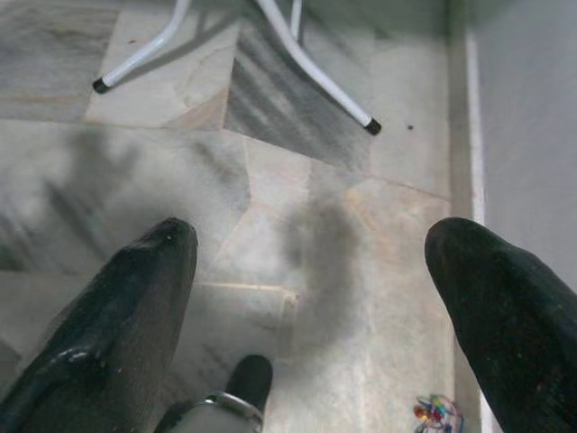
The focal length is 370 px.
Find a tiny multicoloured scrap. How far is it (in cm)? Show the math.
Position in the image: (431, 413)
Edge pixels: (414, 413), (460, 413)
Apparent size = 460 − 414 = 46 px
True size ≈ 7.7 cm
Distance from the camera = focal length × true size ÷ apparent size = 370 × 7.7 ÷ 46 = 61.9 cm
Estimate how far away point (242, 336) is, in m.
0.661
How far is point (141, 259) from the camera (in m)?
0.072
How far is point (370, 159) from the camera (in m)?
0.774
